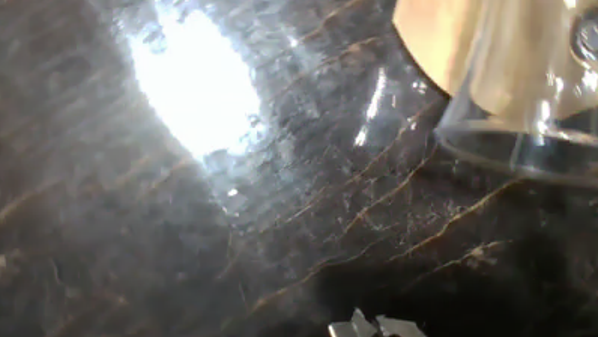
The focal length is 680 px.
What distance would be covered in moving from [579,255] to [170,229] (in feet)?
0.834

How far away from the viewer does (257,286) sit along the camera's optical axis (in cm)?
42.2

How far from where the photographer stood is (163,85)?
1.368 ft

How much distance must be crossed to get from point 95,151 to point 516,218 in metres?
0.264

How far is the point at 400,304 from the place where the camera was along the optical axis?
427mm

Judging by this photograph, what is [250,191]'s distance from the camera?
42.0 centimetres

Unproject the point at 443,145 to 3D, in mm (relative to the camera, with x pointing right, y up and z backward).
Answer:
(89, 14, -427)

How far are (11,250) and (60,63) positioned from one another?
12.0 cm

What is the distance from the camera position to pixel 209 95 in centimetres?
41.9

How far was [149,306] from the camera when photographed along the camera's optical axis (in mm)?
418

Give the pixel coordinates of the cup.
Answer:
[561, 48]

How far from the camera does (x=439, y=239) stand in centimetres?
42.8

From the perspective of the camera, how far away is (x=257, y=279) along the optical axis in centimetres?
42.2

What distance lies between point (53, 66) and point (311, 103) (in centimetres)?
16.1

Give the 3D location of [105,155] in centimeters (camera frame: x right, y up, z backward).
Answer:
(-12.0, 0.8, -41.5)
